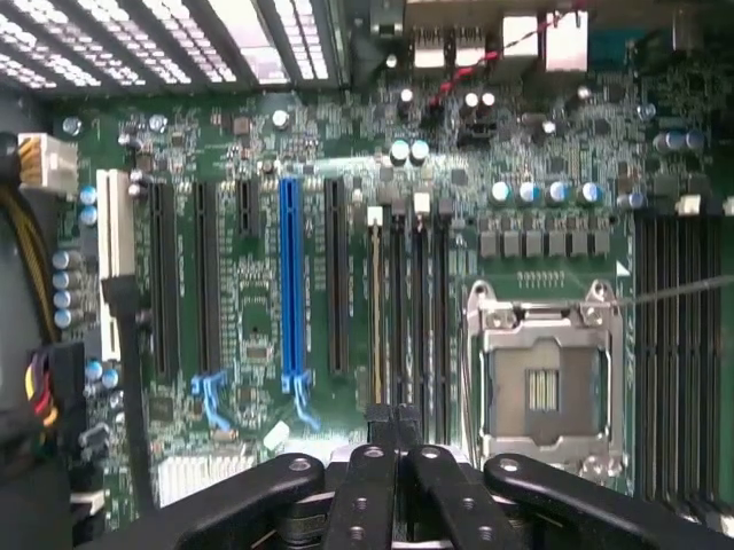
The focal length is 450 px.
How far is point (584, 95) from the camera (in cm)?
19.9
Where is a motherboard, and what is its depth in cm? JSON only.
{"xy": [337, 252], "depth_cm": 21.2}
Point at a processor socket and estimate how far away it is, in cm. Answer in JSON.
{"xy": [546, 363], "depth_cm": 21.1}
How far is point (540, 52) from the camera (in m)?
0.185
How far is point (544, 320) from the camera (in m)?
0.210
